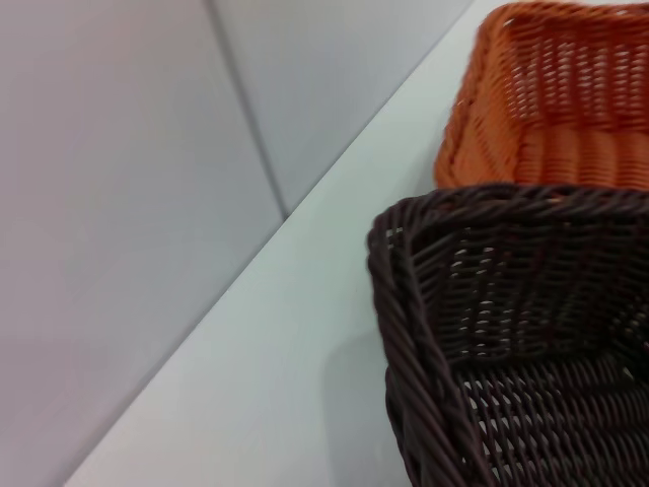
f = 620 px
How much distance lies between the surface at <212, 273> and the surface at <444, 160>, point to point?
1) 4.1 inches 2) 7.6 inches 3) 2.2 inches 4) 14.2 inches
2)
From this vantage point, how far off is the surface at <444, 160>?
1) 18.3 inches 2) 30.1 inches 3) 49.5 inches 4) 81.5 inches
1)
distance camera the surface at <192, 455>
1) 15.1 inches 2) 7.5 inches 3) 30.3 inches 4) 3.8 inches
1)
Work out whether the surface at <212, 273> or the surface at <41, 259> is the more distant one.
1) the surface at <41, 259> 2) the surface at <212, 273>
2)
Give the depth of the surface at <54, 424> relative to the camera.
1) 10.2 inches 2) 6.9 inches 3) 15.2 inches
3)
Work out how far the surface at <331, 439> is from the camera's viewpoint.
1) 31.8 inches 2) 14.6 inches 3) 6.7 inches 4) 69.6 inches
2)
Give an estimate of the distance between the surface at <192, 455> and the surface at <331, 439>.
1) 5.3 inches 2) 3.4 inches
2)
Report the depth value at the surface at <258, 415>.
1) 4.2 inches 2) 8.1 inches 3) 15.4 inches
3)
